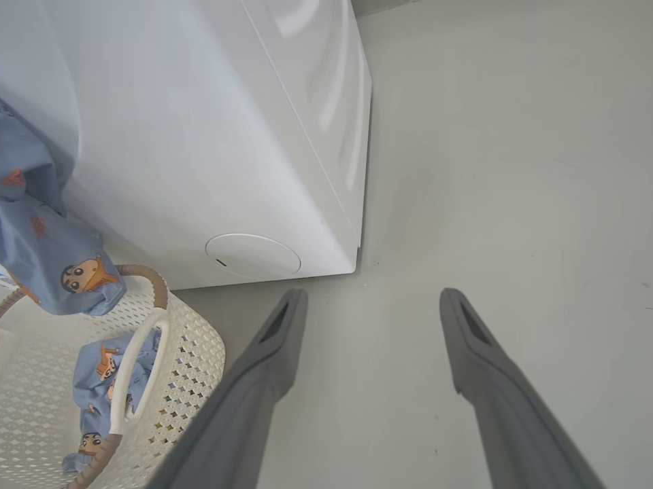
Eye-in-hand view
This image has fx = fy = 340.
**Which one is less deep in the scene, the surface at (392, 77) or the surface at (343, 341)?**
The surface at (343, 341)

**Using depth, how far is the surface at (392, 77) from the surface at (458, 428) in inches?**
22.8 in

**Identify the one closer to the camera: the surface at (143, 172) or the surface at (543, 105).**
The surface at (143, 172)

